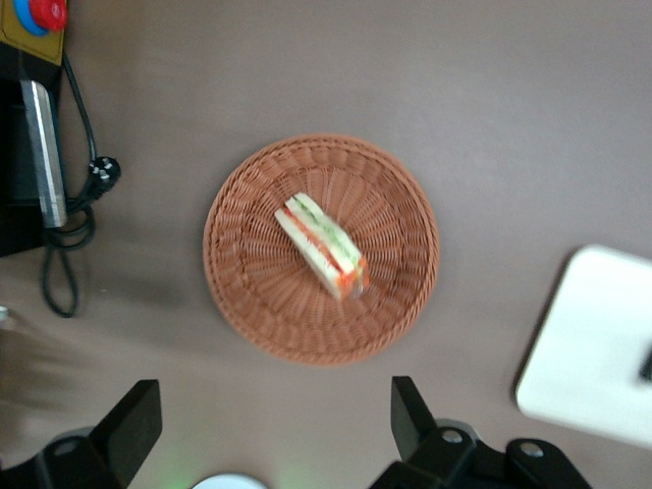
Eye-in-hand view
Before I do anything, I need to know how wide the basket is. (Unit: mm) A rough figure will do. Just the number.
292
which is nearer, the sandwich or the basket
sandwich
